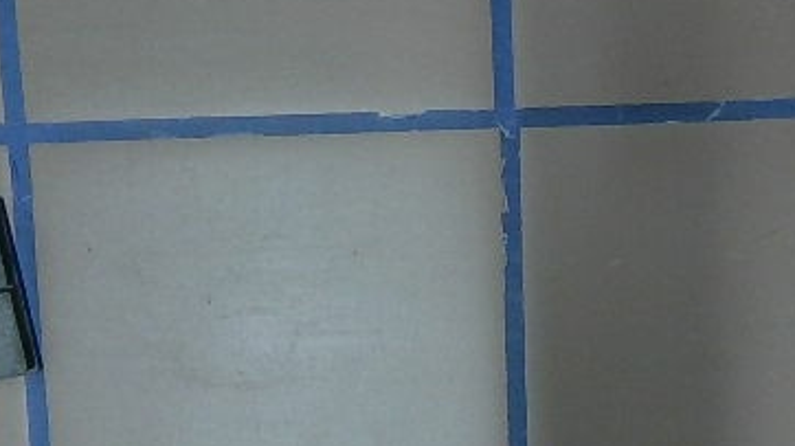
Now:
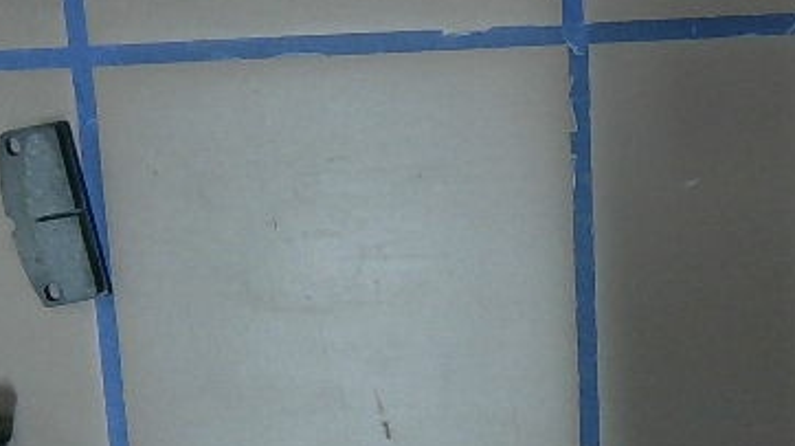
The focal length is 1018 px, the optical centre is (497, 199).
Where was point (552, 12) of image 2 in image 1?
[484, 96]
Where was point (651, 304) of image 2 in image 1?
[579, 379]
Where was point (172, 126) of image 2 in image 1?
[108, 203]
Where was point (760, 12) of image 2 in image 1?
[682, 100]
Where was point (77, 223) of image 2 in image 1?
[9, 299]
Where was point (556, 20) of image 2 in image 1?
[488, 105]
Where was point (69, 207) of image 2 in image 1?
[0, 283]
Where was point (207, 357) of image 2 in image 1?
[138, 433]
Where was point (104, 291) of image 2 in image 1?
[34, 367]
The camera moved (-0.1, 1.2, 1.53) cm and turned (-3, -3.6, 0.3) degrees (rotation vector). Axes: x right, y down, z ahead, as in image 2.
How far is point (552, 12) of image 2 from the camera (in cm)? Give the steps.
In image 1: (484, 96)
Lens distortion: small
With the camera's turn undone = (484, 96) rotated by (3, 3.6, -0.3) degrees = (547, 42)
Shift in y = 42 - 12 = 30 px
Pixels from centre = 42 - 199 = -157 px
Depth = (focal length * move down - pixels from centre * move ahead) / shift = (1018 * 1.2 - (-157) * 1.53) / 30 = (1221.6 - (-240.21)) / 30 = 1461.81 / 30 = 48.7 cm
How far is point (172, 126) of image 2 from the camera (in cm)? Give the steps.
In image 1: (108, 203)
Lens distortion: small
With the camera's turn undone = (108, 203) rotated by (3, 3.6, -0.3) degrees = (179, 152)
Shift in y = 152 - 126 = 26 px
Pixels from centre = 152 - 199 = -47 px
Depth = (focal length * move down - pixels from centre * move ahead) / shift = (1018 * 1.2 - (-47) * 1.53) / 26 = (1221.6 - (-71.91)) / 26 = 1293.51 / 26 = 49.8 cm
